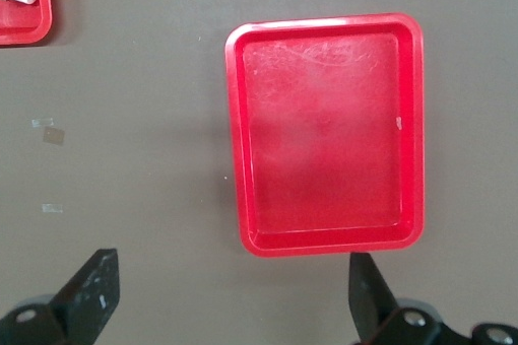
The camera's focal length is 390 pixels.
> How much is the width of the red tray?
26.6 centimetres
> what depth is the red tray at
56.8 centimetres
